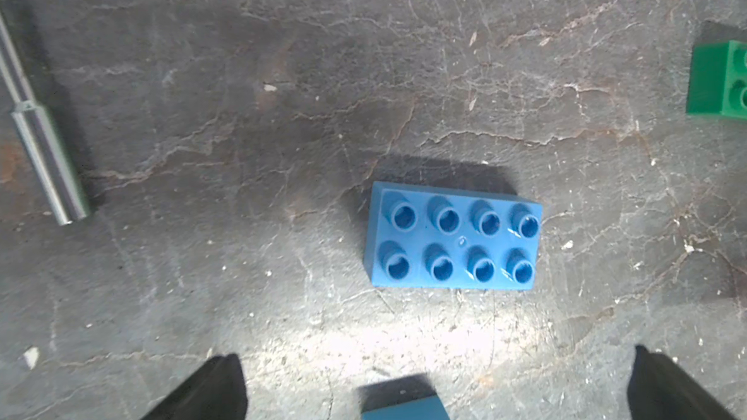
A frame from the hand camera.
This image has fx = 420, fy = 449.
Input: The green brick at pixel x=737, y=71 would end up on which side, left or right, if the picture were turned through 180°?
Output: Left
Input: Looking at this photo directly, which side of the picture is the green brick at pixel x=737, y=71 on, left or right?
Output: Right
